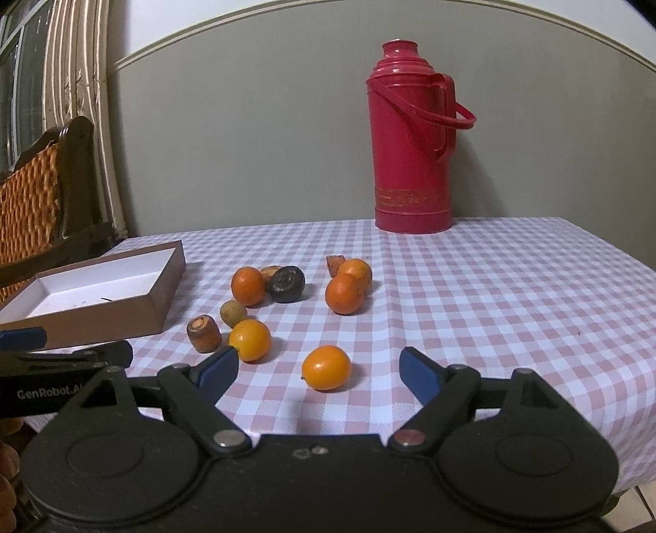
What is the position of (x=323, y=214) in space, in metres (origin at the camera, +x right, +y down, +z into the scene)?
(0.008, -0.139, 0.666)

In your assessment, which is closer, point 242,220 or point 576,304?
point 576,304

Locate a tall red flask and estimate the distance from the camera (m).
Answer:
(412, 143), 0.447 m

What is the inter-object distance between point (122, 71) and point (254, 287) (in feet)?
2.719

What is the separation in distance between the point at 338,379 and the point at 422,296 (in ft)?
0.515

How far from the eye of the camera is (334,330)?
266mm

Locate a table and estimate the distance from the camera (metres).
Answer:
[492, 287], 0.305 metres

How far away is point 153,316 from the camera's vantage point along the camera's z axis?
27.2 centimetres

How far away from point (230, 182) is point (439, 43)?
22.60 inches

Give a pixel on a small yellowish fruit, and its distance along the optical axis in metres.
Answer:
(232,312), 0.271 metres

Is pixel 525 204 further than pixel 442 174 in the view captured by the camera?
Yes

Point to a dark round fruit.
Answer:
(288,284)

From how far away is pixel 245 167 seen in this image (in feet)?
2.141

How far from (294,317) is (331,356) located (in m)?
0.106

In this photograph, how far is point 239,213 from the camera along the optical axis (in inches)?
27.44

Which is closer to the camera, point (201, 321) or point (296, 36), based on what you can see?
point (201, 321)

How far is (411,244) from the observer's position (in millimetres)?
457

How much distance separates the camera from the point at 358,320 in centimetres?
27.5

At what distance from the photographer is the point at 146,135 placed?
654 millimetres

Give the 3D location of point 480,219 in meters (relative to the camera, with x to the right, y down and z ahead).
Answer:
(0.333, -0.122, 0.568)

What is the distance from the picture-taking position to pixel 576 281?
0.284 metres
